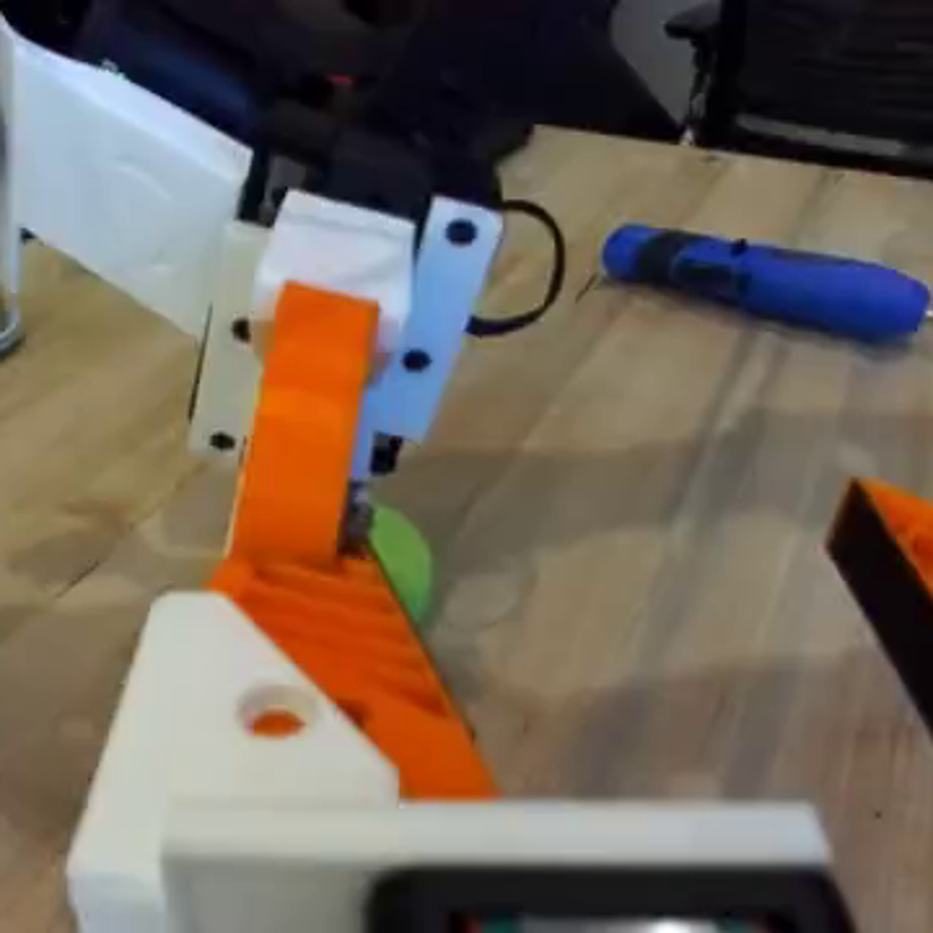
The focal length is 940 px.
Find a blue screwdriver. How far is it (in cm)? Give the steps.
Pixel: (856, 299)
Endpoints: (776, 320), (792, 249)
Apparent span = sqrt((792 - 776)**2 + (320 - 249)**2) = 73 px
Real span ~ 4.5 cm
Depth = focal length * real span / apparent span = 940 * 4.5 / 73 = 57.9 cm
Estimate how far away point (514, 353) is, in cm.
58.6
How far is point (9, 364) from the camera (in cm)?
58.6
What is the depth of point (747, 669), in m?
0.380
